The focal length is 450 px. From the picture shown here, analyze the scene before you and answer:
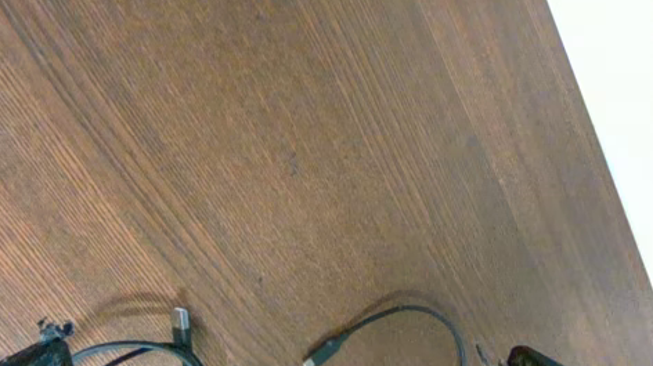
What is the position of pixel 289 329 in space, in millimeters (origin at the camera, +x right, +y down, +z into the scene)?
(-27, 107, 321)

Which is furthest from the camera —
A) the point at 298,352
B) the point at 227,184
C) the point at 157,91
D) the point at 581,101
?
the point at 581,101

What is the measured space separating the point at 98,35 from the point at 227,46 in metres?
0.079

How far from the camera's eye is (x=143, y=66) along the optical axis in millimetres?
276

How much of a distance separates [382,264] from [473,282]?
10.3 cm

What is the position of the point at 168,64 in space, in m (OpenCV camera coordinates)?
(-0.101, -0.075, 0.283)

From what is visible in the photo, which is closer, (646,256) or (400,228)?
(400,228)

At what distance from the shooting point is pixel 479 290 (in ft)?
1.350

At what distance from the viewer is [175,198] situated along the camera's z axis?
0.929 feet

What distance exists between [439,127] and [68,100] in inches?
11.02

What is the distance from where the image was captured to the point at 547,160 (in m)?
0.456

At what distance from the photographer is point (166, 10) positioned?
28.3 centimetres

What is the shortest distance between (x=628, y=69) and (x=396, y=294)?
0.303 m

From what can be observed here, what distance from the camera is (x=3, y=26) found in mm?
240

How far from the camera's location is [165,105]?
0.282 meters

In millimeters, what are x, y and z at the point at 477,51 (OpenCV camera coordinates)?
(133, -115, 411)

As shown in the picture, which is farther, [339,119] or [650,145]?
[650,145]

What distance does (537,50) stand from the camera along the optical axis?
0.448 meters

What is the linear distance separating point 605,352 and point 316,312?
0.370m

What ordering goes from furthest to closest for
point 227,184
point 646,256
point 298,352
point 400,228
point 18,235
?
point 646,256, point 400,228, point 298,352, point 227,184, point 18,235

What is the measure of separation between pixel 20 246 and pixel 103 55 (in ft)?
0.398

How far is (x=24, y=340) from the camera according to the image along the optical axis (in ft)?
0.788

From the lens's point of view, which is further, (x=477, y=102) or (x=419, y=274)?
(x=477, y=102)
